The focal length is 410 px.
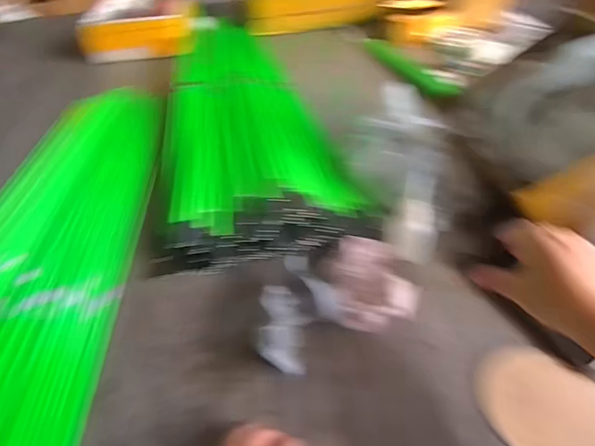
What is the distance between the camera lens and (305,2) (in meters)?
1.042

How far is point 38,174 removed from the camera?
2.232ft

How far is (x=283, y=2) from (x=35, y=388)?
1.010m

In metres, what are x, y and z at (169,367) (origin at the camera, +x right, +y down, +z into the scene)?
(-0.137, 0.150, 0.435)

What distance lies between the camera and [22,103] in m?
1.024

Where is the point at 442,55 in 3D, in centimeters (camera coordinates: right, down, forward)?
(31.8, -37.5, 89.8)

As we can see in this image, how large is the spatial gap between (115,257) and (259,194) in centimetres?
21.3

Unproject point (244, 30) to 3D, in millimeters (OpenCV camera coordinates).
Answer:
(-143, -517, 1039)

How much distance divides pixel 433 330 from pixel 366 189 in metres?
0.200

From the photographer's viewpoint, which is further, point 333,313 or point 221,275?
point 221,275

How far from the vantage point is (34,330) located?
45.6 centimetres

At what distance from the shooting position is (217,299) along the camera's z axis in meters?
0.493

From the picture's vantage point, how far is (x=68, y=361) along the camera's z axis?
0.432 m

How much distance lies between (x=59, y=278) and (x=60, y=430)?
0.190 m

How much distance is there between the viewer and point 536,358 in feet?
1.397

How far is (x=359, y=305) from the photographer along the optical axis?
17.84 inches

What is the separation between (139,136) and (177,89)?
14.9cm

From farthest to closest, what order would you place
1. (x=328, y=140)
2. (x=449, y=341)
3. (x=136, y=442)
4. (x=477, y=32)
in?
(x=477, y=32), (x=328, y=140), (x=449, y=341), (x=136, y=442)

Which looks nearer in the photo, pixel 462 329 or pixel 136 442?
pixel 136 442

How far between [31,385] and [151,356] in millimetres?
123

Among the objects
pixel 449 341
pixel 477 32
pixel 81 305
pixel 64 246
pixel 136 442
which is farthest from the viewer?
pixel 477 32

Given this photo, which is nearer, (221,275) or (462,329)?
(462,329)

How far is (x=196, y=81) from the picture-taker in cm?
81.5
